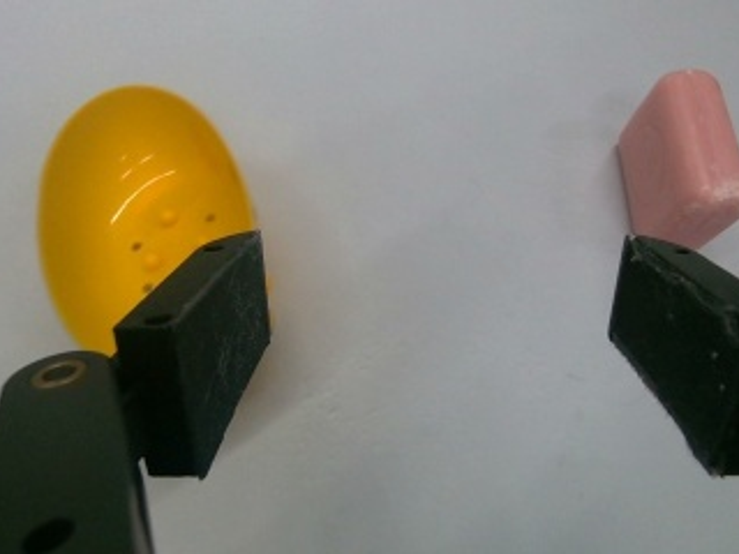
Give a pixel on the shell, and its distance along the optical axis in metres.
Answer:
(132,201), 0.219 metres

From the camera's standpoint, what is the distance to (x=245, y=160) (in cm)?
26.3

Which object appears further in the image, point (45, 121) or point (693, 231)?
point (45, 121)

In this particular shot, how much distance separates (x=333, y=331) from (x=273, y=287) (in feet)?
0.116

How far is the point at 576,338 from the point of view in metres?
0.223

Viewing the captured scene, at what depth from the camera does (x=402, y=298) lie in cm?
23.1

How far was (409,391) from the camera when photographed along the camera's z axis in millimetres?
214

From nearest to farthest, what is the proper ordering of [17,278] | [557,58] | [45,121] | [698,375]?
[698,375] < [17,278] < [45,121] < [557,58]

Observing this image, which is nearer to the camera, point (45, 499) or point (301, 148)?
point (45, 499)

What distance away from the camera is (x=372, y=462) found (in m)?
0.203

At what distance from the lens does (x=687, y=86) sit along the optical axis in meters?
0.217

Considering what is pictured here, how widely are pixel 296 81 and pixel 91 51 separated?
0.383 feet

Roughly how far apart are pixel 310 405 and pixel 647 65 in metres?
0.278

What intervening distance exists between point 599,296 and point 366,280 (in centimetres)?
11.1

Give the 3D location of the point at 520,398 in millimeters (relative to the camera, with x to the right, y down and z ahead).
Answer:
(66, 52, 212)

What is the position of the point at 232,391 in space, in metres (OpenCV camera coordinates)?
(-0.025, 0.021, 0.093)

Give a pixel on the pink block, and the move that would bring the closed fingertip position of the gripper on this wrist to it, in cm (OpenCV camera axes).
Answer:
(684, 158), offset (12.2, -4.7, 9.8)

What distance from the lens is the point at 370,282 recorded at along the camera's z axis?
23.5cm

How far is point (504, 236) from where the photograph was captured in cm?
24.5
